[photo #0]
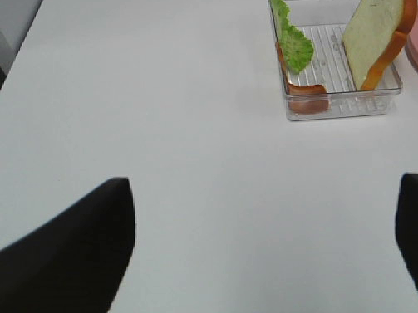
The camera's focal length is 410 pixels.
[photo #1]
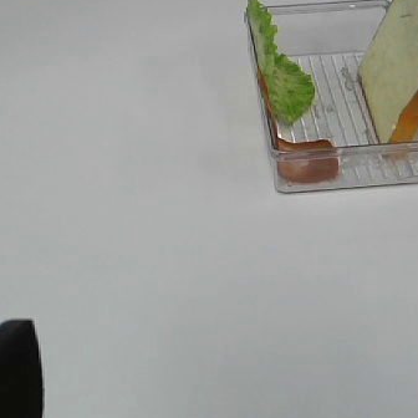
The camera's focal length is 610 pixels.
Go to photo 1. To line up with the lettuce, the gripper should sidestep right.
